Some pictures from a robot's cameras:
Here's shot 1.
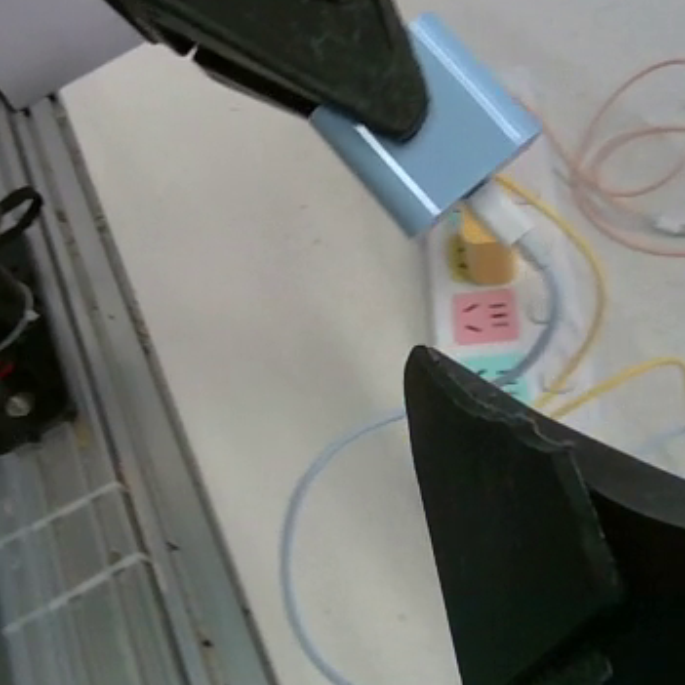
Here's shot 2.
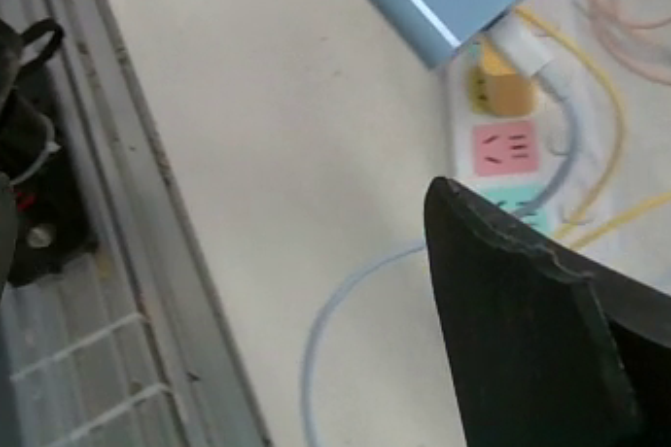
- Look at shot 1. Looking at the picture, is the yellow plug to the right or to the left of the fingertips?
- Right.
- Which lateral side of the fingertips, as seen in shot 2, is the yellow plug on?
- Right.
